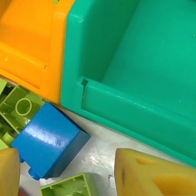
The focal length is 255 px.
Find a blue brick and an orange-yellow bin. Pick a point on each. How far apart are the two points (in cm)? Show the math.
Blue brick: pixel (49, 140), depth ≈ 16.4 cm
Orange-yellow bin: pixel (8, 17), depth ≈ 25.0 cm
Gap in the image plane ≈ 10.6 cm
Depth gap = 25.0 - 16.4 = 8.6 cm
Distance = √(gap in the image plane² + depth gap²) = √(10.6² + 8.6²) = 13.6 cm
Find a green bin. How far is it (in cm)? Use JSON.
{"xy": [143, 56], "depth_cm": 19.3}
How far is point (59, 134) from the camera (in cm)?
16.4
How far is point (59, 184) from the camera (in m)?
0.163
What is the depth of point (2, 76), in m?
0.196
